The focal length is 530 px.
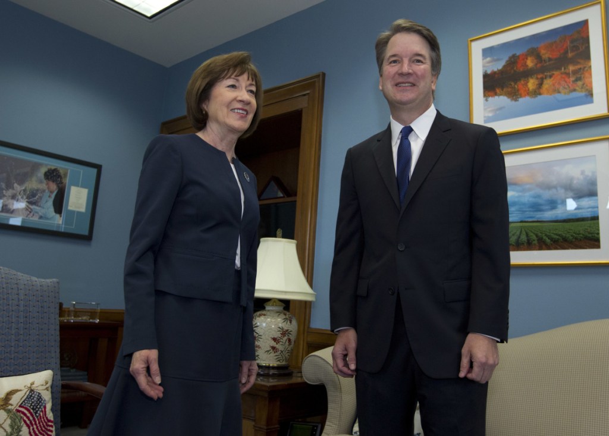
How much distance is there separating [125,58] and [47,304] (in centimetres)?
276

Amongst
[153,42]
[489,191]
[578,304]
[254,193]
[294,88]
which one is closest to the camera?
[489,191]

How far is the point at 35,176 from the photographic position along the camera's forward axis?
3.58 metres

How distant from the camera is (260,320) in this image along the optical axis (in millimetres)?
2473

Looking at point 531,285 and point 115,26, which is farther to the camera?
point 115,26

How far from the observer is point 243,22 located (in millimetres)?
3639

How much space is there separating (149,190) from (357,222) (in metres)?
0.53

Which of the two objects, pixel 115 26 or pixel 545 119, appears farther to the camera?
pixel 115 26

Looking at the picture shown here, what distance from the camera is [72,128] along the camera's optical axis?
3793 millimetres

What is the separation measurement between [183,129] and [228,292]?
3.07 metres

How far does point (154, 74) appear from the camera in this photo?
14.3 feet

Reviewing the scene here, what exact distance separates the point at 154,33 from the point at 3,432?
3.02 meters

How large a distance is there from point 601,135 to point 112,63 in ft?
11.3

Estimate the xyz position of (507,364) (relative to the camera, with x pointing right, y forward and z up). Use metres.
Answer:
(0.73, 1.89, -0.52)

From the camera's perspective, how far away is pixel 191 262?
1.17 metres

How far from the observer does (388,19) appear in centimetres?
293

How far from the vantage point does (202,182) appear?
123cm

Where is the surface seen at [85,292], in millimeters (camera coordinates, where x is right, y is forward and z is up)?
(-1571, 3795, -534)

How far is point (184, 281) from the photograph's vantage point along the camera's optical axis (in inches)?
45.4

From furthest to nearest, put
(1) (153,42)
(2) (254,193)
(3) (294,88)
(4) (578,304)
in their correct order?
1. (1) (153,42)
2. (3) (294,88)
3. (4) (578,304)
4. (2) (254,193)

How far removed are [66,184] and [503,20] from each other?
2.97 meters

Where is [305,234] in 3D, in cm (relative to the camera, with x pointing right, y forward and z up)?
(1, 303, -9)

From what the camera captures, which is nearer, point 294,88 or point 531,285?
point 531,285
